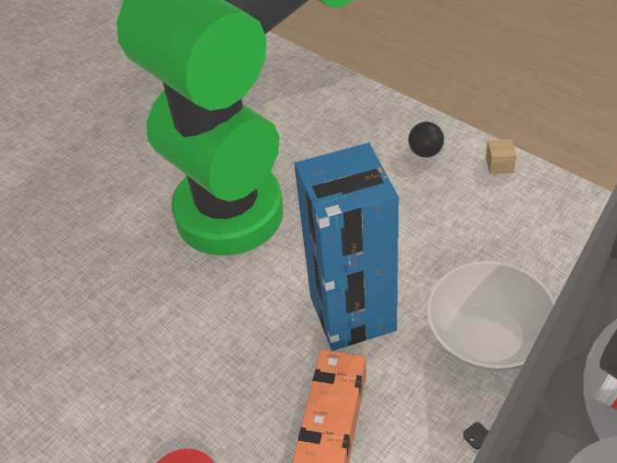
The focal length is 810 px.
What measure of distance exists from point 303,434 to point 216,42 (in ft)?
1.14

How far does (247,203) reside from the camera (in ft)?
2.88

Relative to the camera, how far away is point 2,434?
766mm

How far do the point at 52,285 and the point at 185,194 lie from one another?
17.1cm

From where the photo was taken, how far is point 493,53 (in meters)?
2.34

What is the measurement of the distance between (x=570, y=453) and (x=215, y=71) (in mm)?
461

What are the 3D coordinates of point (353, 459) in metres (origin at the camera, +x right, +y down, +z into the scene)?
(0.040, 0.204, 0.721)

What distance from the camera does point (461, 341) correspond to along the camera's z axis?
0.79 m

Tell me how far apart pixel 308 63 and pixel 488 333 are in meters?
0.49

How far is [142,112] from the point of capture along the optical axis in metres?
1.06

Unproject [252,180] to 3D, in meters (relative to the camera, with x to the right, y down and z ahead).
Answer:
(-0.057, -0.053, 0.836)

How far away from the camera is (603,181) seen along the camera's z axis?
6.489 ft

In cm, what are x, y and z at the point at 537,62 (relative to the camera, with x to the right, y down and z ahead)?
(66.1, -48.6, 230.1)

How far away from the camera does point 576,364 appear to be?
2.501 ft

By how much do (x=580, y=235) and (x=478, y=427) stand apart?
0.27 meters

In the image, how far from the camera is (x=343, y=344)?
31.28 inches

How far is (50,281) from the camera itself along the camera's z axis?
0.88 metres
